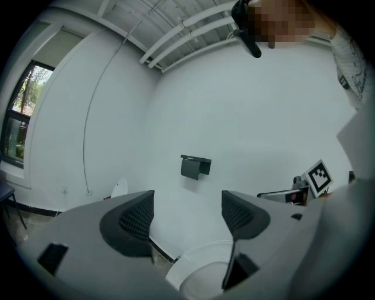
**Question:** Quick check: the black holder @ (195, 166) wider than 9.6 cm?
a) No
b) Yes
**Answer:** b) Yes

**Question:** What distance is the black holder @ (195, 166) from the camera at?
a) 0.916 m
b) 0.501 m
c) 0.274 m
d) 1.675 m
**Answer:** b) 0.501 m

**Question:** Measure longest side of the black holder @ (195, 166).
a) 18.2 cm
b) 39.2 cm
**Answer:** a) 18.2 cm

